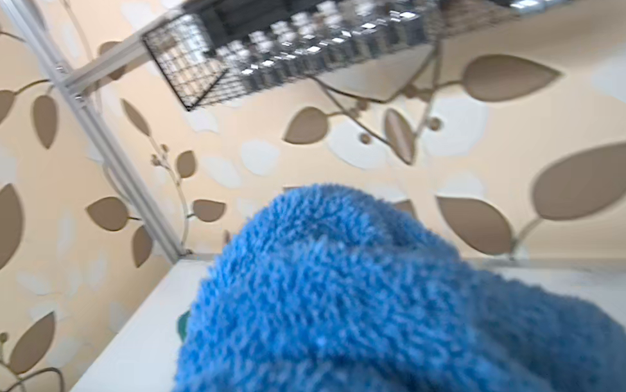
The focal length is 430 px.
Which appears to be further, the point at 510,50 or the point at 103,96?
the point at 103,96

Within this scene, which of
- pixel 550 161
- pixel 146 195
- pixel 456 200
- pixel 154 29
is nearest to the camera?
pixel 154 29

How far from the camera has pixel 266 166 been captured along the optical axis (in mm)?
688

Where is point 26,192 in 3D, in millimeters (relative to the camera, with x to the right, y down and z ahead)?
(-544, -6, 733)

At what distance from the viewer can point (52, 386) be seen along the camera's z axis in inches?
29.72

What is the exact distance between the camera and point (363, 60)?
0.334 meters

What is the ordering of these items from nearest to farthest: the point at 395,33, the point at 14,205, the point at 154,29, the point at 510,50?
the point at 395,33 < the point at 154,29 < the point at 510,50 < the point at 14,205

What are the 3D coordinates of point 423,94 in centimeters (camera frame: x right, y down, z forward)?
(11.8, -10.8, 51.8)

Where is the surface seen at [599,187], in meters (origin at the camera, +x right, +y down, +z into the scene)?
(0.282, -0.008, 0.504)

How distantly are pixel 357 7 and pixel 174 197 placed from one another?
25.40 inches

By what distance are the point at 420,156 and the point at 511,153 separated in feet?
0.312

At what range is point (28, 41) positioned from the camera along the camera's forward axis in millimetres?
748

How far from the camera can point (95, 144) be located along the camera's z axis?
845 millimetres

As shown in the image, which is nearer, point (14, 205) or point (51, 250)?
point (14, 205)

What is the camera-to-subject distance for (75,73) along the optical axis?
0.737 m

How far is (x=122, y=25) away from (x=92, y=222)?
1.296 feet

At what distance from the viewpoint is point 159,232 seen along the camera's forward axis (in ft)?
3.064

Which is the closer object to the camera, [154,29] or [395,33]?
[395,33]

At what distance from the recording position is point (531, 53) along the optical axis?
1.492ft

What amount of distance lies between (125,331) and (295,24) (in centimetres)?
67.5

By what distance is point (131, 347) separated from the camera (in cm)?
73.5

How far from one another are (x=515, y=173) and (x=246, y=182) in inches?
15.30

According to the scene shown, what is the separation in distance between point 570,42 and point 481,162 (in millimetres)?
143
